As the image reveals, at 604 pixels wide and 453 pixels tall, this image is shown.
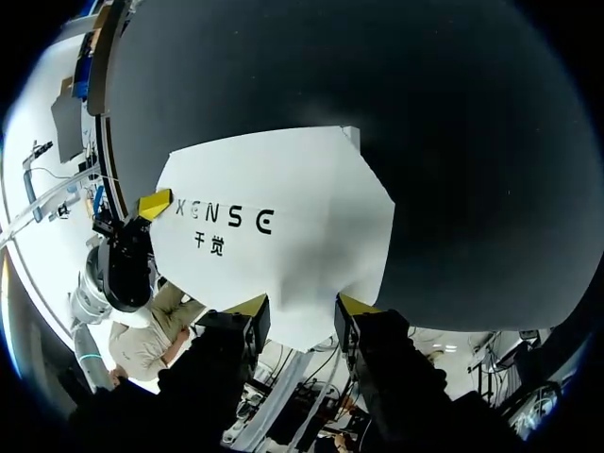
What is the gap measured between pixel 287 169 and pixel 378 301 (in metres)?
0.161

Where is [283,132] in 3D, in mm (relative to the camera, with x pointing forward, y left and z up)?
(116, 13, 60)

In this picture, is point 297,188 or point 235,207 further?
point 235,207

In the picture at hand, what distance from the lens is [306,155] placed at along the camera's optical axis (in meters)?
0.110

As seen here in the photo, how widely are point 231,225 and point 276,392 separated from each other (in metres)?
0.890

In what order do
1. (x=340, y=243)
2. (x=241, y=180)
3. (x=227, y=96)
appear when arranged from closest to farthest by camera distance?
(x=340, y=243) < (x=241, y=180) < (x=227, y=96)

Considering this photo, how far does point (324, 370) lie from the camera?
1.276 meters

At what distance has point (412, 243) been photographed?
0.487ft

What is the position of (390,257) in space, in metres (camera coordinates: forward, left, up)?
(0.163, -0.076, -0.027)

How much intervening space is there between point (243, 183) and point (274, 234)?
43 millimetres

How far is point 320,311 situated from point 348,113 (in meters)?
0.138

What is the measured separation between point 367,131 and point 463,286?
166 mm

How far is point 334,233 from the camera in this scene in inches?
4.25

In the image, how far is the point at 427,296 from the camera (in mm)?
161

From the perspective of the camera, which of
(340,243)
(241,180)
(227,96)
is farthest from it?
(227,96)

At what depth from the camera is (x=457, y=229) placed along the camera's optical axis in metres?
0.125

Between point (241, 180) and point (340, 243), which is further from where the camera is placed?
point (241, 180)

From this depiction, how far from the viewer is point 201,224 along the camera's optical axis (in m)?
0.154

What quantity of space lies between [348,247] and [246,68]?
0.599 feet

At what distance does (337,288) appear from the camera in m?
0.111

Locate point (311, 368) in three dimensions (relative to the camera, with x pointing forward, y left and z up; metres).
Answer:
(1.318, -0.062, -1.150)

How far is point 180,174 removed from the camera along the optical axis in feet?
0.558

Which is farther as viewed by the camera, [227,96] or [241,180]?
[227,96]
